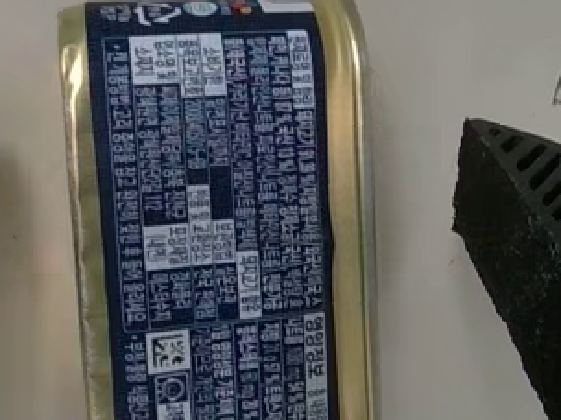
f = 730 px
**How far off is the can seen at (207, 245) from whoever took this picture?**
12.2 cm

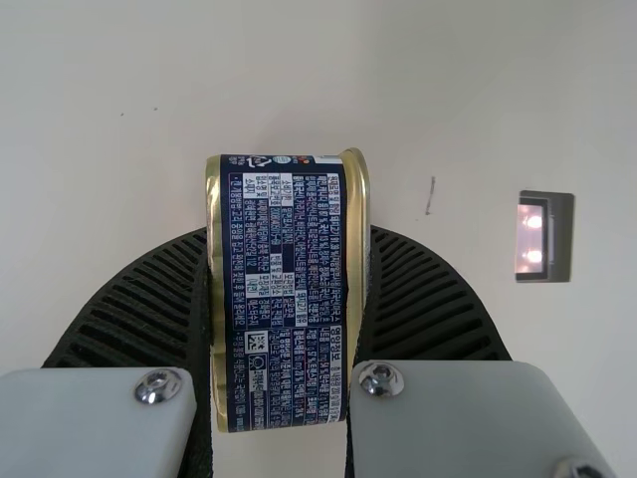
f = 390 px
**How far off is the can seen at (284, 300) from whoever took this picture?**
10.9 cm

